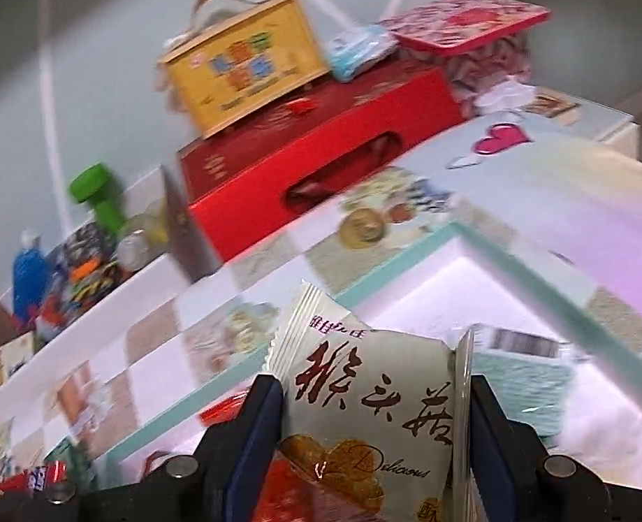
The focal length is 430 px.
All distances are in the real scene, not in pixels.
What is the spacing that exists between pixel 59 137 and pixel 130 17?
213 mm

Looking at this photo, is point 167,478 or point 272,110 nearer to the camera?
point 167,478

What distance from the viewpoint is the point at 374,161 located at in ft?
1.579

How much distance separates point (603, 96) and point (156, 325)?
46.35 inches

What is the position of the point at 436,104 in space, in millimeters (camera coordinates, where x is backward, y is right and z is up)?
(-476, 134, 188)

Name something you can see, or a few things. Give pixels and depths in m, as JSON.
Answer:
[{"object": "teal packet", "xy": [526, 373], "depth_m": 0.170}, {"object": "pale cream snack packet", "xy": [379, 401], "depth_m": 0.110}]

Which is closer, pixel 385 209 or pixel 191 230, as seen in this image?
pixel 385 209

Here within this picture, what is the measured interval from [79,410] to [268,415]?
32.9 cm

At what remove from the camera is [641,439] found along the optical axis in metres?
0.141

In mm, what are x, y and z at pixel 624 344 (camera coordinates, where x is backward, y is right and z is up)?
(-151, 132, -36)

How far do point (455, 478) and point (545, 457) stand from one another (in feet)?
0.101

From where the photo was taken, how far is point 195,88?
52.6cm

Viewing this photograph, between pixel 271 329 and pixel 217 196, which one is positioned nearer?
pixel 271 329

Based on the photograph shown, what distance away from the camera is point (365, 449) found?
0.339ft

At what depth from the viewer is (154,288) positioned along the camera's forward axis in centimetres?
40.6

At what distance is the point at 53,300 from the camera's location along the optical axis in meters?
0.548

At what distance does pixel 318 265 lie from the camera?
341 mm

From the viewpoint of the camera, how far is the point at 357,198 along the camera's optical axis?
386 mm
